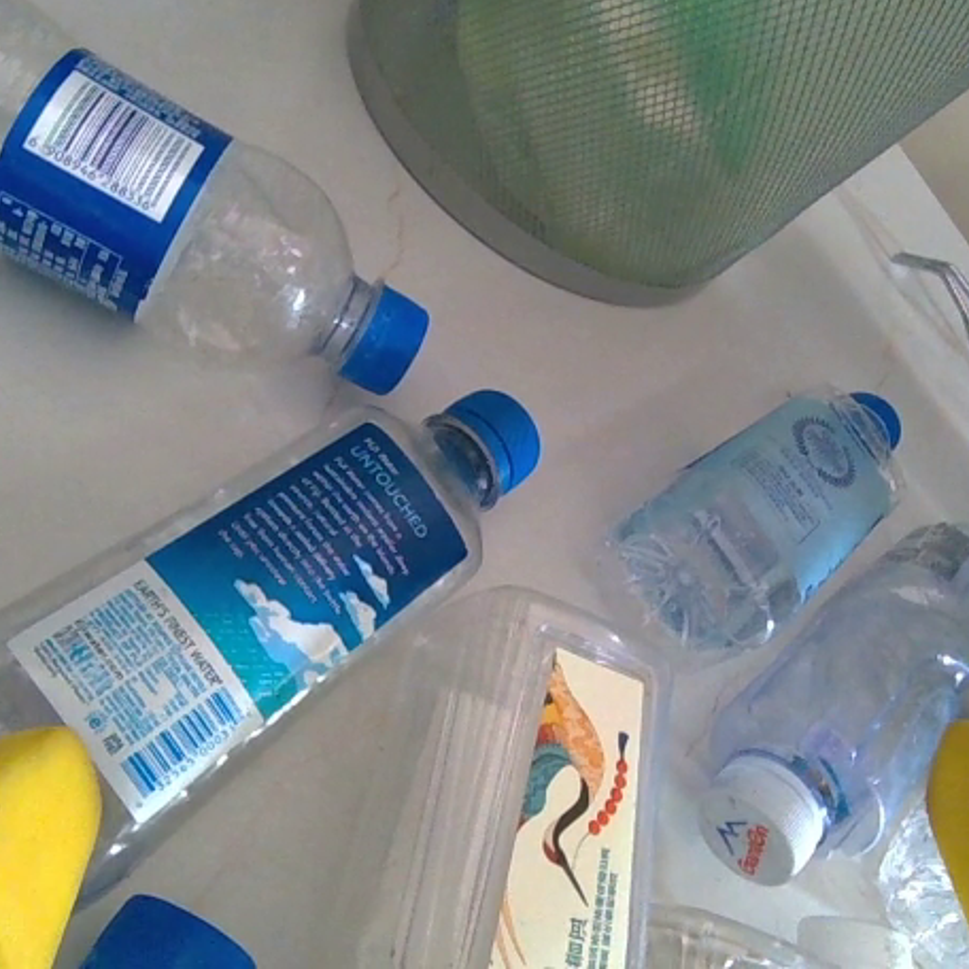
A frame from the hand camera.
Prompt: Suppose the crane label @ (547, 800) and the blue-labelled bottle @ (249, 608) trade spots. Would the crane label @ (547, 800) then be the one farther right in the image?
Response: no

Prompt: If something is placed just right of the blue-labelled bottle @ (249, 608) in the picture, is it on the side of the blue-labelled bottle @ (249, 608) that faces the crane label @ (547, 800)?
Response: yes

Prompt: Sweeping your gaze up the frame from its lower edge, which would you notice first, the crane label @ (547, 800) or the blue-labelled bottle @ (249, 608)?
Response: the crane label

